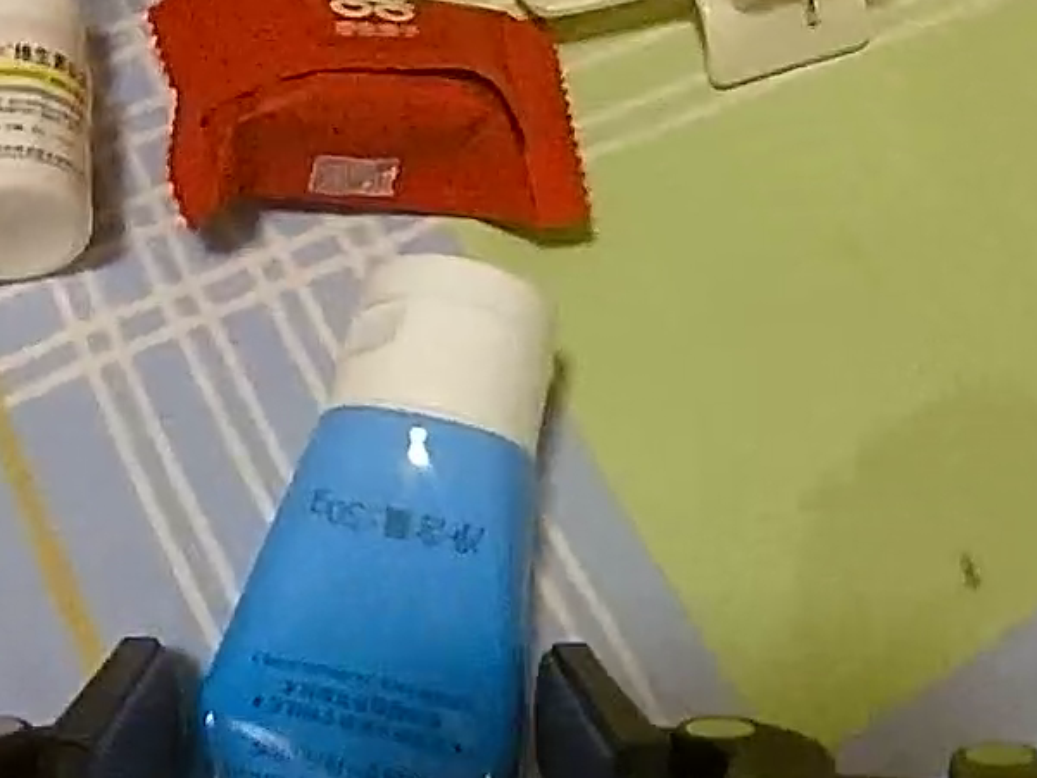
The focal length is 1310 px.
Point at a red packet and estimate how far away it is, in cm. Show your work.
Position in the image: (328, 97)
Edge pixels: (177, 102), (569, 106)
Size in the image = sqrt((569 - 177)**2 + (106 - 102)**2) = 392 px
Physical size ~ 5.8 cm
Depth = focal length * physical size / size in the image = 1310 * 5.8 / 392 = 19.4 cm
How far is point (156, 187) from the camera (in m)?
0.196
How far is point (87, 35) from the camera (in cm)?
20.7
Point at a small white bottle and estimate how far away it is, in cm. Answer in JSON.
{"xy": [2, 168], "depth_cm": 16.9}
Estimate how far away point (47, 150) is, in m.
0.174
